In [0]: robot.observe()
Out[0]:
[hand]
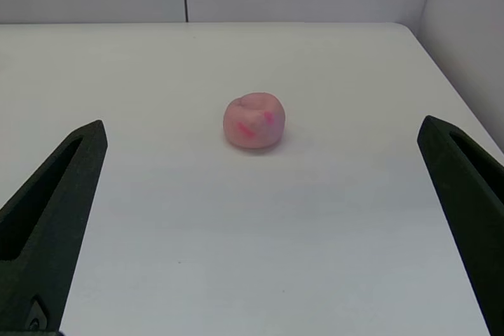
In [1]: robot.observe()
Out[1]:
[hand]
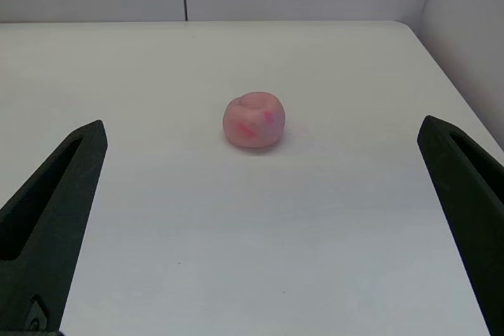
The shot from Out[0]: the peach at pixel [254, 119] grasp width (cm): 6.2
